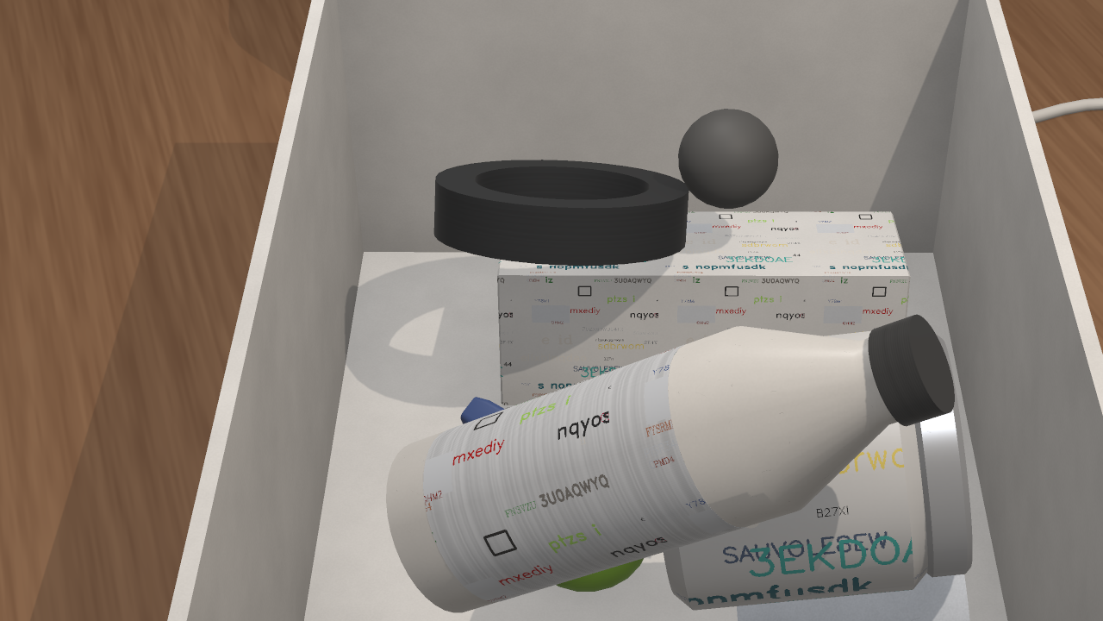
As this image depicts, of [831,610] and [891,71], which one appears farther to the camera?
[891,71]

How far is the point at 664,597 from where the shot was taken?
787 mm

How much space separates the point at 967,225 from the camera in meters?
0.86

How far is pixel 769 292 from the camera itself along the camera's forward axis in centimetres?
82.8

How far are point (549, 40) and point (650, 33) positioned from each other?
0.154 feet

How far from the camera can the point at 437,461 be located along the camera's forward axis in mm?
603

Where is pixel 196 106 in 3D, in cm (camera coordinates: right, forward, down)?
(-20.1, 107.4, -11.5)

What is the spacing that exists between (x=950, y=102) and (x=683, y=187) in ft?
0.52

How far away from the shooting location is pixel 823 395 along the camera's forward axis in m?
0.55

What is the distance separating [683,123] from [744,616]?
30.3 centimetres

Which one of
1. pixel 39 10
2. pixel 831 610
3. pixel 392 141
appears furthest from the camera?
pixel 39 10

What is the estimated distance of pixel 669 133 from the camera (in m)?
0.91

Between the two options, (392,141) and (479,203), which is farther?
(392,141)

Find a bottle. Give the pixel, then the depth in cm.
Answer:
(651, 456), 55.9 cm

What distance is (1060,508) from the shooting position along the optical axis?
2.244ft

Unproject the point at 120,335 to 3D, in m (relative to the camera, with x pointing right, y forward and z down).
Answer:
(-0.210, 0.925, 0.012)

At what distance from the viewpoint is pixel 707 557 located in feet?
2.05

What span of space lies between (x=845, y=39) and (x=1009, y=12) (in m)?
0.30
